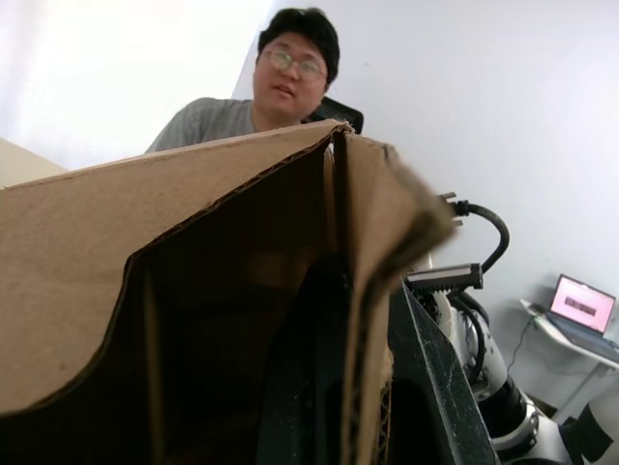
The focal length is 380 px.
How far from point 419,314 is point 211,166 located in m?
0.047

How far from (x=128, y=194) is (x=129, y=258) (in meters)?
0.012

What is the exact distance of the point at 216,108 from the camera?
96.8 centimetres

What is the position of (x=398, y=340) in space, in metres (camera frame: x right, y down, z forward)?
(0.015, 0.018, 0.064)

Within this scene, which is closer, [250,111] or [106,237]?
[106,237]

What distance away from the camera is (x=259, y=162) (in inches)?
2.58

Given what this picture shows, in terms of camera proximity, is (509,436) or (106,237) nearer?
(106,237)

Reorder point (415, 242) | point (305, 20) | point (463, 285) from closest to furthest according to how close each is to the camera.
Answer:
point (415, 242) < point (463, 285) < point (305, 20)

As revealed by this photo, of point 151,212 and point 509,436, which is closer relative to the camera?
point 151,212

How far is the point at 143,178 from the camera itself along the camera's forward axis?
0.067 meters

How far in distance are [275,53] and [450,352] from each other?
964 millimetres

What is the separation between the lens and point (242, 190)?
0.207ft

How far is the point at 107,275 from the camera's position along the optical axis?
0.194 ft

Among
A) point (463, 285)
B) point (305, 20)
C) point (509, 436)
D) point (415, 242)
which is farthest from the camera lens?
point (305, 20)

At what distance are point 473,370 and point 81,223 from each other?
0.297 m

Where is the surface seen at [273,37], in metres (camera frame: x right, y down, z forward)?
(-0.089, -0.473, 0.926)

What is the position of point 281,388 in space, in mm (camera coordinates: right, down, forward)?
(-4, 25, 61)

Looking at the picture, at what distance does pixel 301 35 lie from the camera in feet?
2.972

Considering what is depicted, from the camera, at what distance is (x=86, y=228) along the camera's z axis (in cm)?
6.4

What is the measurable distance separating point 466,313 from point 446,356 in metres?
0.253

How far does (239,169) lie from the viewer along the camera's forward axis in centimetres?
6.5

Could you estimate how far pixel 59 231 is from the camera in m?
0.066

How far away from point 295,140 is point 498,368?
30.8cm
